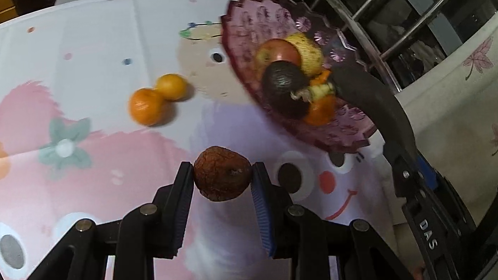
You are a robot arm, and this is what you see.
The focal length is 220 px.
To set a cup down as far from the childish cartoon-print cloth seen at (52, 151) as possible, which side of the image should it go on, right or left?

Right.

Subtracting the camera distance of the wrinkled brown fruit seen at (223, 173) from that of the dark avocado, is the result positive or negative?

Positive.

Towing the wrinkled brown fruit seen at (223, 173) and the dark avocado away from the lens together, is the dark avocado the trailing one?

No.

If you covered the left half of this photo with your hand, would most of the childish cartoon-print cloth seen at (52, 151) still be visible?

No.

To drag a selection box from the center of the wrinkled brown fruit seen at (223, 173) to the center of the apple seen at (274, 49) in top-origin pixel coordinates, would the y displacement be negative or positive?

Negative.

